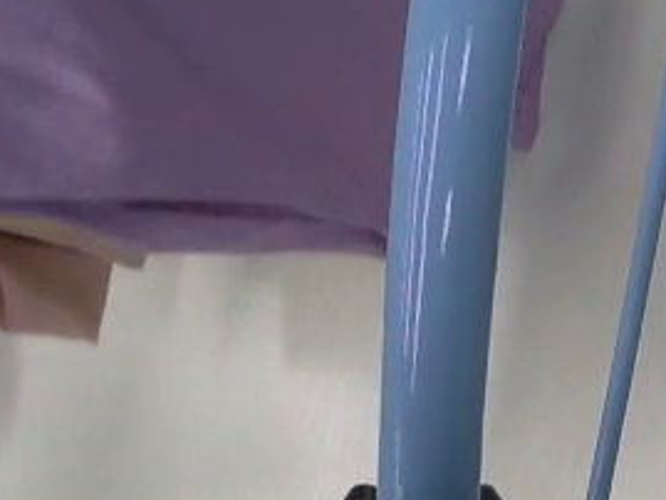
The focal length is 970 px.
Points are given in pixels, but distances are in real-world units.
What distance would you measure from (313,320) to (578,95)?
202 millimetres

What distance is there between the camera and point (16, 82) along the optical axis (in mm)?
273

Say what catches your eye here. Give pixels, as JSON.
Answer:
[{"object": "hanger", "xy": [469, 144]}]

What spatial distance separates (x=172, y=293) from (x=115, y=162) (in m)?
0.369

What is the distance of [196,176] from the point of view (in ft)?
0.983

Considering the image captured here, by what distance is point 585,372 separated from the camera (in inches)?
19.92

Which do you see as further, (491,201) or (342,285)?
(342,285)

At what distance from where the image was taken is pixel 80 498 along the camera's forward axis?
0.650m

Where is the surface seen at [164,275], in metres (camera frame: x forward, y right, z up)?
(0.648, -0.107, -0.019)

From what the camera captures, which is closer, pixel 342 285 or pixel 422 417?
pixel 422 417

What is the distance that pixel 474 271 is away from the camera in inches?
3.69

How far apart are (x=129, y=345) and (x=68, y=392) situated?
0.192 ft

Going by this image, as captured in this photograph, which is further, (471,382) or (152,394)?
(152,394)

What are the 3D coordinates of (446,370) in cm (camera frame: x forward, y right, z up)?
(9.5, 1.1, -1.2)

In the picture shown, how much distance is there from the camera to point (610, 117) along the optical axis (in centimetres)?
52.5

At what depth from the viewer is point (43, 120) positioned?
0.899 feet

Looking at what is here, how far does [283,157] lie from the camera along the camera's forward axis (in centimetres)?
33.2

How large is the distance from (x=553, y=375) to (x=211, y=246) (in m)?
0.242
